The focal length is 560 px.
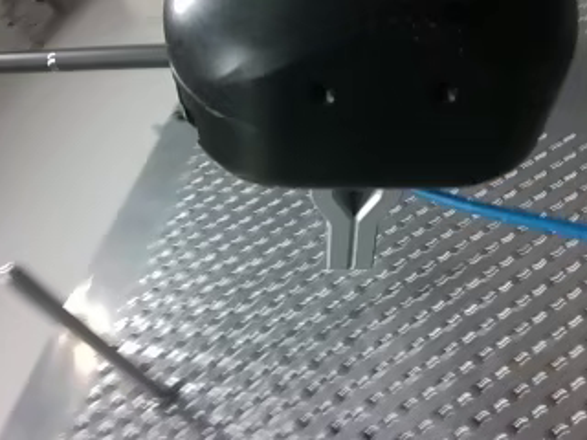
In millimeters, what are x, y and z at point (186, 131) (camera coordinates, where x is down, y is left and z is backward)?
(-86, 104, -544)

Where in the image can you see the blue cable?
(556, 228)

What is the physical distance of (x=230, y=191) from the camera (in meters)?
0.476

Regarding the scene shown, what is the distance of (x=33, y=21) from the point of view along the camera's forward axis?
7.365 feet

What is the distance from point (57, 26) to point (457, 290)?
2.334 metres

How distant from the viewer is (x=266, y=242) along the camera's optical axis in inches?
16.94

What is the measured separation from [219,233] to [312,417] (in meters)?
0.173

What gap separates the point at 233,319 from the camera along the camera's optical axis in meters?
0.395

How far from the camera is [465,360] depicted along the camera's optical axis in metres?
0.333

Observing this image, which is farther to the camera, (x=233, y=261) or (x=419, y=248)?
(x=233, y=261)

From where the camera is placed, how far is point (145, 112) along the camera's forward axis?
1803 millimetres

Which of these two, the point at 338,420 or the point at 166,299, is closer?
the point at 338,420

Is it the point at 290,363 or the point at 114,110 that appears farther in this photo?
the point at 114,110

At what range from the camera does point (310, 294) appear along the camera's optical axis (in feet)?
1.283

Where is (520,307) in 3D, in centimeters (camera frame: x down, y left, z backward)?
(5.5, -14.2, -34.6)

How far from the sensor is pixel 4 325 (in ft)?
4.484

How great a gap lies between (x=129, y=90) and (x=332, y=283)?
1.681 meters

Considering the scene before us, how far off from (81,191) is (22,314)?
0.408 meters
